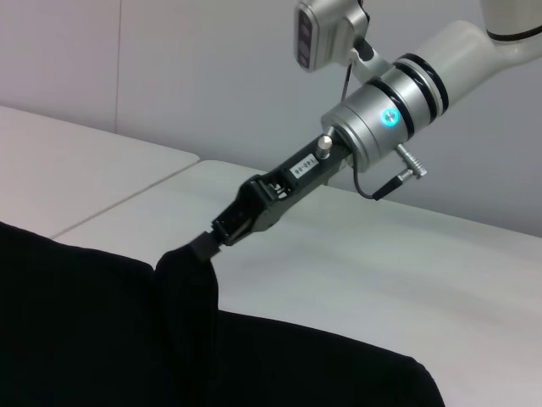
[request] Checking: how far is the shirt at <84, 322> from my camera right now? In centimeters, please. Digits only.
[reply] 37.7
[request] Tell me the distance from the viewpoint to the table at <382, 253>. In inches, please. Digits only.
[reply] 23.0
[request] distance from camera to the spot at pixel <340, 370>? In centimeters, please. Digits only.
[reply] 36.0
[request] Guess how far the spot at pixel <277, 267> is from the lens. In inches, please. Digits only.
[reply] 20.3
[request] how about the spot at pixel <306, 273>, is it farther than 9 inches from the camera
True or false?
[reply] True
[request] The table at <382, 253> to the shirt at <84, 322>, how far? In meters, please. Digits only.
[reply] 0.336
